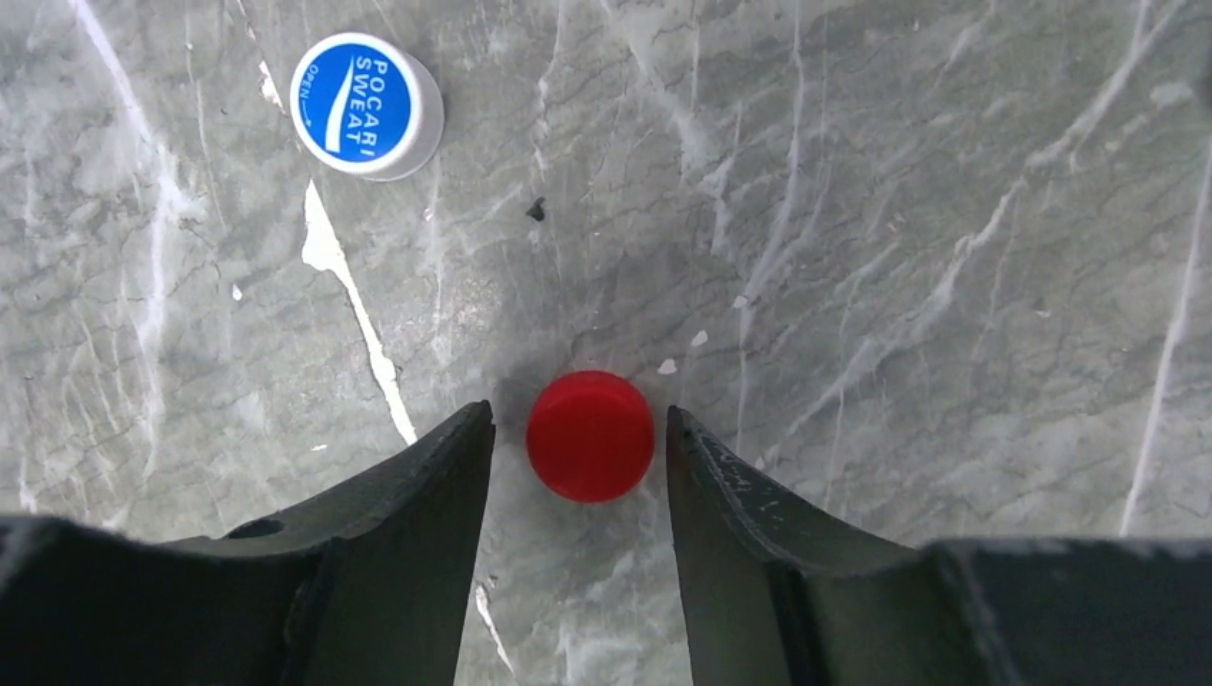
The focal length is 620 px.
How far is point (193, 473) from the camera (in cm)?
16.6
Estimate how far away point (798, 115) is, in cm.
14.5
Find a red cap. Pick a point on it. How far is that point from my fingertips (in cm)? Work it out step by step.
Where the fingertips would meet: pixel (579, 419), depth ≈ 14.9 cm
Red cap: pixel (589, 436), depth ≈ 14.9 cm
Forward = object depth − fingertip depth = 14.9 − 14.9 = 0.0 cm
Right of the fingertips ≈ 0.2 cm
Down from the fingertips ≈ 0.4 cm
Distance = √(forward² + right² + down²) = √(0.0² + 0.2² + 0.4²) = 0.4 cm
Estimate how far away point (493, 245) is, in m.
0.152
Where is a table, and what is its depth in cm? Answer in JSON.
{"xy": [931, 215], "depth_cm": 14.8}
